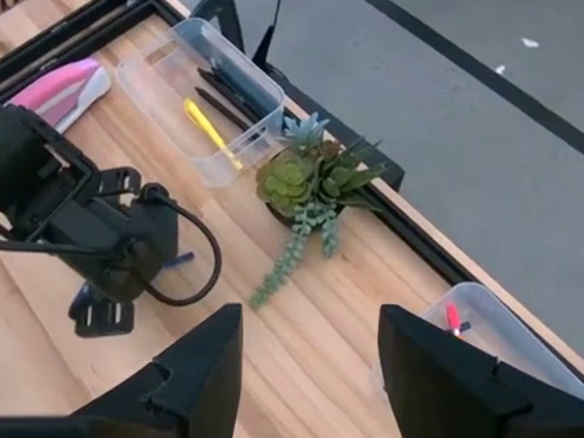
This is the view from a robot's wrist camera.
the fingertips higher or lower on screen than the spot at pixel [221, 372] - Higher.
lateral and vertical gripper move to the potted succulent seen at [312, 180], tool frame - Right 0.032 meters and down 0.053 meters.
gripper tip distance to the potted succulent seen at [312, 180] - 0.393 meters.
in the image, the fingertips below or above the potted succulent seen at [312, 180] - Below.
